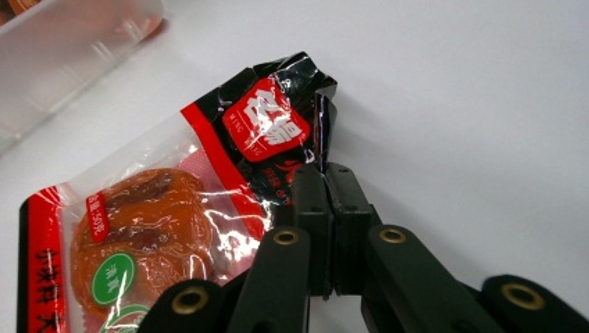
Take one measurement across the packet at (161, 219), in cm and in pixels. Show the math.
Actual size ≈ 13.6 cm
Endpoints: (19, 304), (334, 117)
Size in the image = √((334 − 19)² + (304 − 117)²) = 366 px
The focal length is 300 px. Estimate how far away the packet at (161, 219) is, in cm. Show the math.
Distance from the camera = focal length × actual size / size in the image = 300 × 13.6 / 366 = 11.1 cm
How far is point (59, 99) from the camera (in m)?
0.19
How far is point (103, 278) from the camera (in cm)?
10.5
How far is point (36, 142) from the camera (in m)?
0.18
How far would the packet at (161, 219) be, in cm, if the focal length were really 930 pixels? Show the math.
Distance from the camera = focal length × actual size / size in the image = 930 × 13.6 / 366 = 34.6 cm
